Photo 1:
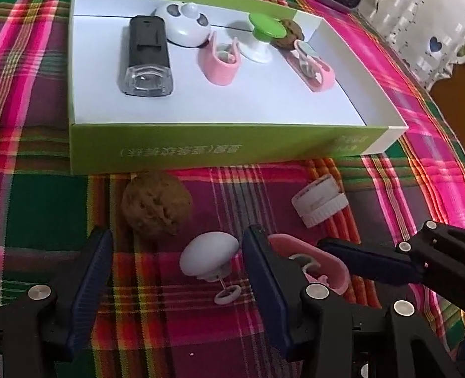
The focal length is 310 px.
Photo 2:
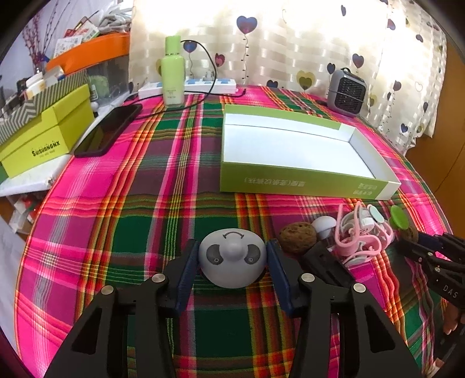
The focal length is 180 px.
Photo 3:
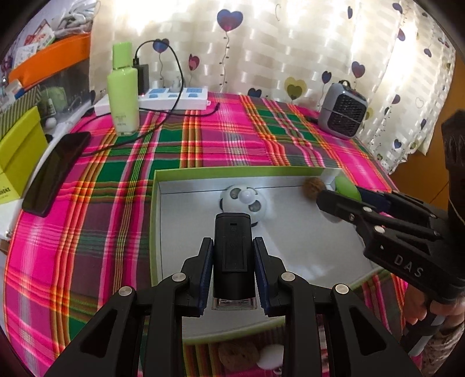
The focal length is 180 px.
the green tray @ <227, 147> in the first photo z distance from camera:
14.7 centimetres
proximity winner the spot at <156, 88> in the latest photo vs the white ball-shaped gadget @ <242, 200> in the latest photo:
the white ball-shaped gadget @ <242, 200> in the latest photo
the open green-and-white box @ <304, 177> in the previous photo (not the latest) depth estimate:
15.5 centimetres
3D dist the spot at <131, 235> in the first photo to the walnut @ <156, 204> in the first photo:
2.3 centimetres
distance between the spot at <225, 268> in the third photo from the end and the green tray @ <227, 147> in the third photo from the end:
5.8 centimetres
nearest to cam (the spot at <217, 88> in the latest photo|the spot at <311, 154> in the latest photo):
the spot at <311, 154> in the latest photo
